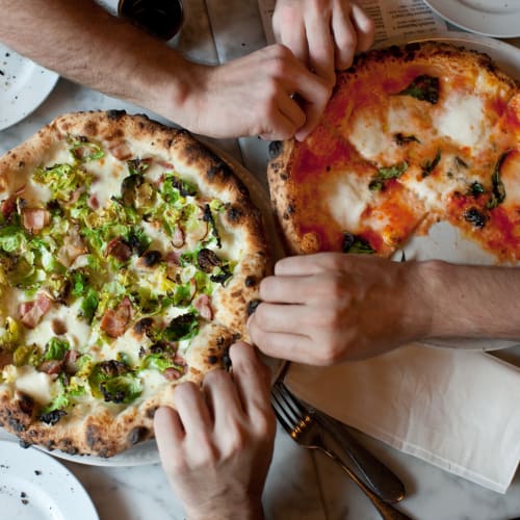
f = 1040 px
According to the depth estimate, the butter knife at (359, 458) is 82 centimeters from the camera.
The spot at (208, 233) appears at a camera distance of 81 centimeters.
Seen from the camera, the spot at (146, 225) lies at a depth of 82 centimeters.
